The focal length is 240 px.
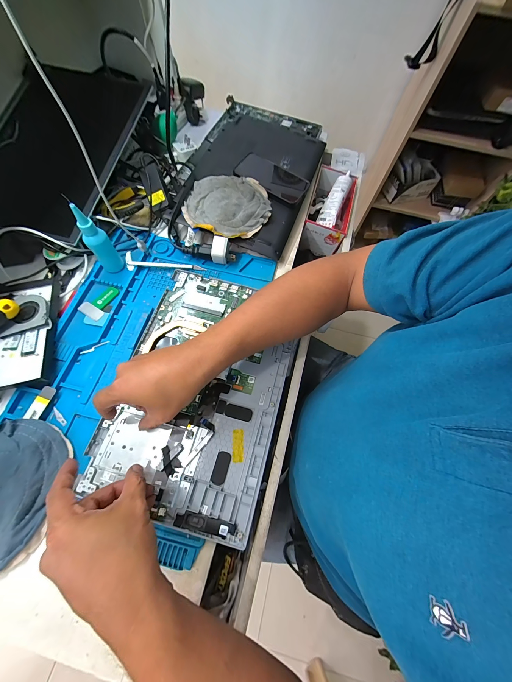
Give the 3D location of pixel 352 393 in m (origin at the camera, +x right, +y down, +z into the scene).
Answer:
(0.122, 0.066, 0.309)

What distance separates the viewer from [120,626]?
7.42 inches

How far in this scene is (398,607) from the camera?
19.1 centimetres

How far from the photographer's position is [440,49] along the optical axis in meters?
0.68

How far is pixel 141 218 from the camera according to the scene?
475 mm

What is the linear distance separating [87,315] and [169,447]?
0.26 m

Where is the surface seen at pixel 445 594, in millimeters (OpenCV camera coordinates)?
(127, 169, 164)

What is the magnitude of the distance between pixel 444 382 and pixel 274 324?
179 millimetres

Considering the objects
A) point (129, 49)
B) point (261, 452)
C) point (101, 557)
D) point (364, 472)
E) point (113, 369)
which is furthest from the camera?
point (129, 49)

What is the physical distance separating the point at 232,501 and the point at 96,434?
8.11 inches

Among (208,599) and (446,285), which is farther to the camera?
(208,599)

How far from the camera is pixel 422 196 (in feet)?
3.46

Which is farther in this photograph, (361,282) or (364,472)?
(361,282)

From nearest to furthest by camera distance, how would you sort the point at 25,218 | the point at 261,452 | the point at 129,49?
the point at 261,452 → the point at 129,49 → the point at 25,218

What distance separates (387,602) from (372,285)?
11.57 inches

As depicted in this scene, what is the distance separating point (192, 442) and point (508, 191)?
115.7 centimetres

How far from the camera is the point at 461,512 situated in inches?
6.69

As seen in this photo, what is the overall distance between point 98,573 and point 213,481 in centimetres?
14.3

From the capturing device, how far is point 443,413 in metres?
0.20

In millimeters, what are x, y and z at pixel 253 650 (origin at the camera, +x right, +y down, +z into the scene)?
(-2, 306, 242)

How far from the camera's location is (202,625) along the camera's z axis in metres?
0.23

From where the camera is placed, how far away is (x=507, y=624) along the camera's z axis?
5.42 inches
